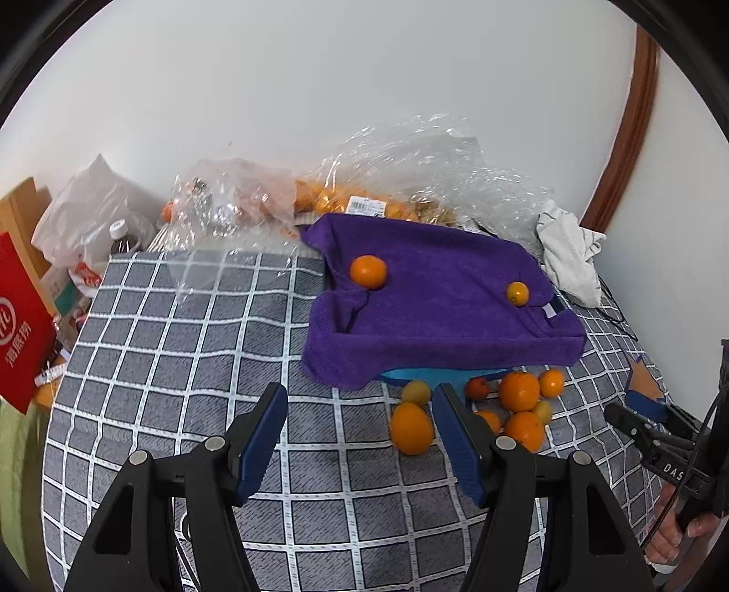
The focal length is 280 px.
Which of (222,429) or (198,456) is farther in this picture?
(222,429)

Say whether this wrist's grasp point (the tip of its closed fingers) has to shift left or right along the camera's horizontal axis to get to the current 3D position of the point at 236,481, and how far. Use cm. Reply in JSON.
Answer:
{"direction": "left", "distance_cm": 3.3}

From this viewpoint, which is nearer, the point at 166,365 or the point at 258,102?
the point at 166,365

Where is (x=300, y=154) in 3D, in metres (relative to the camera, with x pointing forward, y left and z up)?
(0.422, 0.103, 0.284)

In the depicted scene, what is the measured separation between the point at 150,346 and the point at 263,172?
0.283 m

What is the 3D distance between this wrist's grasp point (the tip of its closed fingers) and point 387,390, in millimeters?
108

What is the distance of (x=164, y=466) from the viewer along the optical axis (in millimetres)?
60

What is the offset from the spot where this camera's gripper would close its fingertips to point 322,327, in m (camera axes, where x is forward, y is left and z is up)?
(0.094, 0.030, 0.026)

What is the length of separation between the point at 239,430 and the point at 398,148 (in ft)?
1.537

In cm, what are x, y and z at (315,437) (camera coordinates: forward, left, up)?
(19.3, 3.3, -9.0)

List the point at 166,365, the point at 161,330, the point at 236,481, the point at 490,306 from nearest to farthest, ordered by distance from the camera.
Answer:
1. the point at 236,481
2. the point at 166,365
3. the point at 161,330
4. the point at 490,306

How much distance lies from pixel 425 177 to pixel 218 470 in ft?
1.640

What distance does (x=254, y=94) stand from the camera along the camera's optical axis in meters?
0.328

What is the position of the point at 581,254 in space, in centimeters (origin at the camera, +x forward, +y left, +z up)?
(36.9, -39.0, 11.0)

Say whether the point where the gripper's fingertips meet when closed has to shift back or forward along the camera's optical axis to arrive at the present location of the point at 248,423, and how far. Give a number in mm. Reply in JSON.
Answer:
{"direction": "back", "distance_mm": 49}

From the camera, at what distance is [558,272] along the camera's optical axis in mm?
395

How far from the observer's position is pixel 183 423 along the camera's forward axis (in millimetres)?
174

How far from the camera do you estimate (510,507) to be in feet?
0.155

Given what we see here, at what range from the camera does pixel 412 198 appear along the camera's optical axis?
447 millimetres

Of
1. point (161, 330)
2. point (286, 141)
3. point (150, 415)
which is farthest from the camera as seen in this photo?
point (286, 141)

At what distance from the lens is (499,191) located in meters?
0.435

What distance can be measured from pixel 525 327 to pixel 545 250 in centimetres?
24.0

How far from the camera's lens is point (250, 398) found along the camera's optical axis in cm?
20.7

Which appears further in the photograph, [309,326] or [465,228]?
[465,228]

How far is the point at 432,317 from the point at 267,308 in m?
0.174

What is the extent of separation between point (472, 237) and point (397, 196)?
143 millimetres

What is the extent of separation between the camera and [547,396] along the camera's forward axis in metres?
0.247
